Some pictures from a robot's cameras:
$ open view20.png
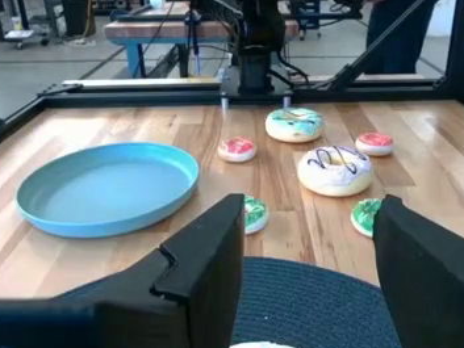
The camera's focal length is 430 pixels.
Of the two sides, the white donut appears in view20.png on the right.
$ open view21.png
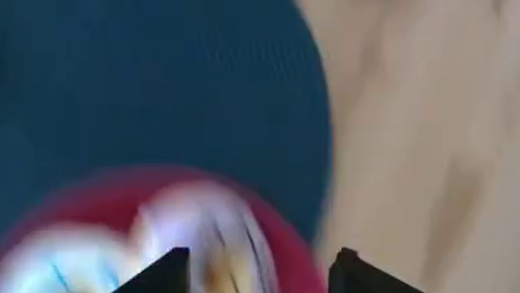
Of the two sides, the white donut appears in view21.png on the left.
